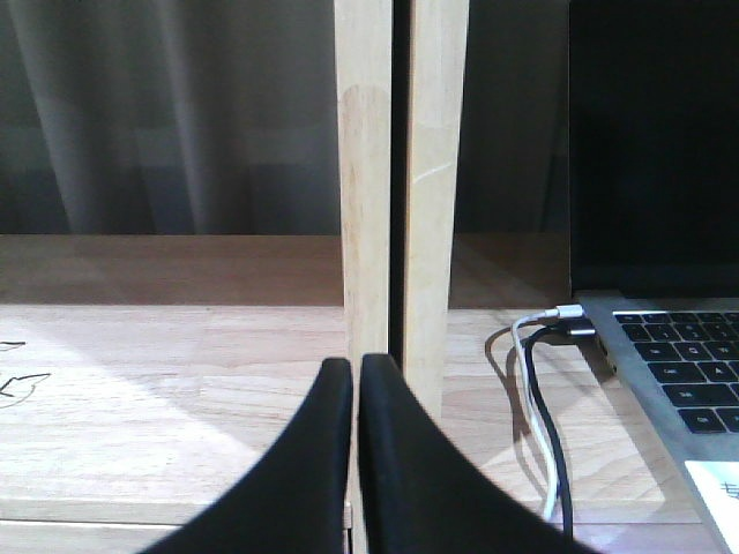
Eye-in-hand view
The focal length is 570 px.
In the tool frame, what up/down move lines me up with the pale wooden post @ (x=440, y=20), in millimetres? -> up: 74 millimeters
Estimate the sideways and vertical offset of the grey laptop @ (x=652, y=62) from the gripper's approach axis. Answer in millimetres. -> right: 212 millimeters, then up: 48 millimeters
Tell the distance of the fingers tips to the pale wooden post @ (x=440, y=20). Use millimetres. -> 124 millimeters
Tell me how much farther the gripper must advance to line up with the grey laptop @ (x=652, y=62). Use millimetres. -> 320 millimeters
